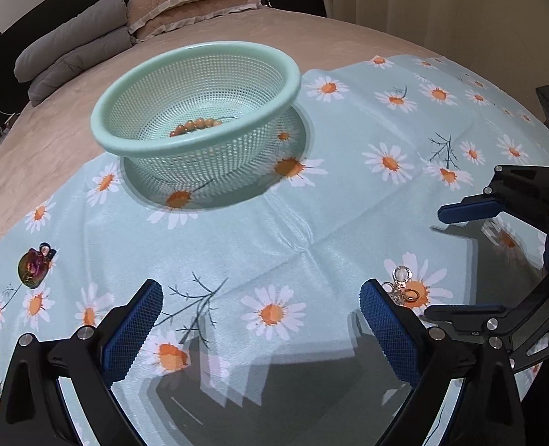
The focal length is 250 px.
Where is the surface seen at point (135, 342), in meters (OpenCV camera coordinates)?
(-0.054, 0.049, 0.078)

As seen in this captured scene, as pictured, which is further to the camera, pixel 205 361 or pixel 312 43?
pixel 312 43

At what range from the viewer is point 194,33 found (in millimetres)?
658

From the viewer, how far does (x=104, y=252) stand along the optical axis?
0.174m

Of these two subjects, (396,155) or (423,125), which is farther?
(423,125)

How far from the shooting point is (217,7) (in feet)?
2.801

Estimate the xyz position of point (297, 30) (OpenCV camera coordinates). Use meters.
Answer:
(0.073, -0.526, 0.525)

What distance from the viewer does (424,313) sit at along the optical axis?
129mm

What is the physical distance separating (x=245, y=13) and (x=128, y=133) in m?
1.047

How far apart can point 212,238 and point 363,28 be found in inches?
33.62

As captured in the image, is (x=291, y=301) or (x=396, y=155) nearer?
(x=291, y=301)

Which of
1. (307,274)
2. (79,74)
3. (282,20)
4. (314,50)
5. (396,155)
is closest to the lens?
(307,274)

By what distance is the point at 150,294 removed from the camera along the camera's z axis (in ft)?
0.321

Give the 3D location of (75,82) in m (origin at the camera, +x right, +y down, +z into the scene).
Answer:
(-0.781, -0.552, 0.610)

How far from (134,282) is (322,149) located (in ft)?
0.686

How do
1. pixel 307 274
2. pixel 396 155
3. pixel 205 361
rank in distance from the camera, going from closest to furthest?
pixel 205 361, pixel 307 274, pixel 396 155

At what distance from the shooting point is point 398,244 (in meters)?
0.178

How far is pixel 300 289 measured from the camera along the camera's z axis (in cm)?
16.3

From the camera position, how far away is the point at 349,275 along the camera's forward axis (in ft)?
0.549

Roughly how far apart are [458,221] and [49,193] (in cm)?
46.2

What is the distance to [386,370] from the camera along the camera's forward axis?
12.5 centimetres

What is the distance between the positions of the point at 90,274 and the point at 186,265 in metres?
0.091

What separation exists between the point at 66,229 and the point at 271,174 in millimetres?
229
